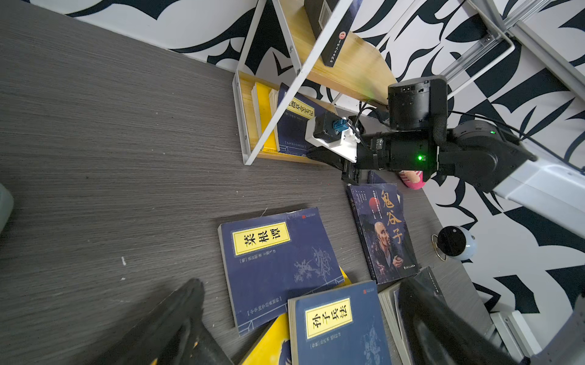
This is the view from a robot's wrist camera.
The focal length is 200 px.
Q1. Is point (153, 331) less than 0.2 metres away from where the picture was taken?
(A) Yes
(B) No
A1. A

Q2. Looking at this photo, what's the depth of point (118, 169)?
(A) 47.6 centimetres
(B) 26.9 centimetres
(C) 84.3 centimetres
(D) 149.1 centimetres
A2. B

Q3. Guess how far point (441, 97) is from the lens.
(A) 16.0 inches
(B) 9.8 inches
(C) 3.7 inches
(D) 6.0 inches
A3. B

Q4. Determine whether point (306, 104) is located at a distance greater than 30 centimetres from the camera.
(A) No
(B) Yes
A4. B

